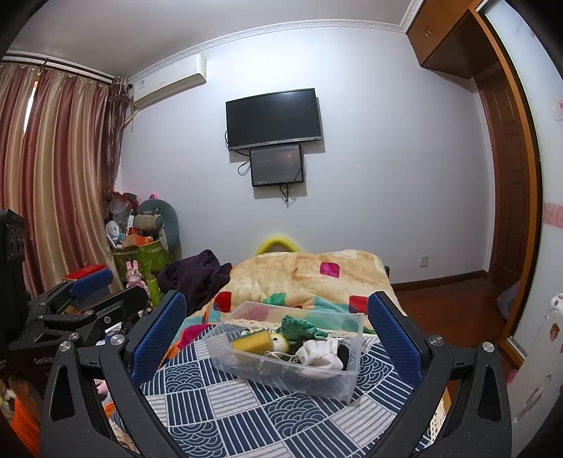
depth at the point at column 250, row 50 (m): 1.4
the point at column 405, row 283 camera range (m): 1.6
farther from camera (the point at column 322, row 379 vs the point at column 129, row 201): point at column 129, row 201
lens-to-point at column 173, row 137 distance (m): 1.7
